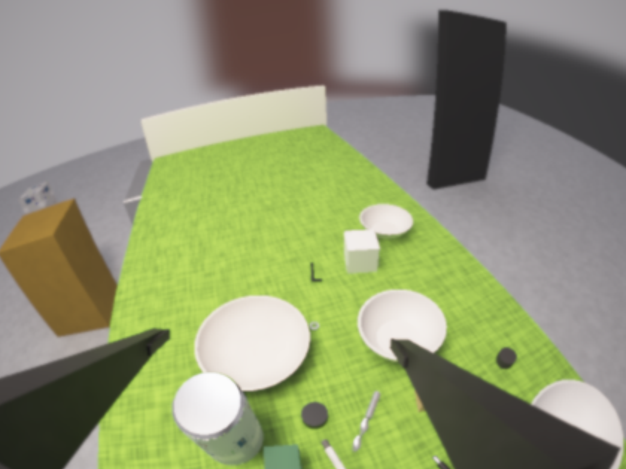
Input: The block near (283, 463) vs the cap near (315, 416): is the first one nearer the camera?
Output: yep
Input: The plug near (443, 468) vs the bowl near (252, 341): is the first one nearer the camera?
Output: yep
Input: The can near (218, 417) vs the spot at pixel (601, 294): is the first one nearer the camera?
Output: yep
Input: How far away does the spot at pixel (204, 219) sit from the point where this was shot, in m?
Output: 0.729 m
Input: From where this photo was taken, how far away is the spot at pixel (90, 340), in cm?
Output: 130.6 cm
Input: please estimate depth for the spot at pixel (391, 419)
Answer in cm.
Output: 34.5 cm
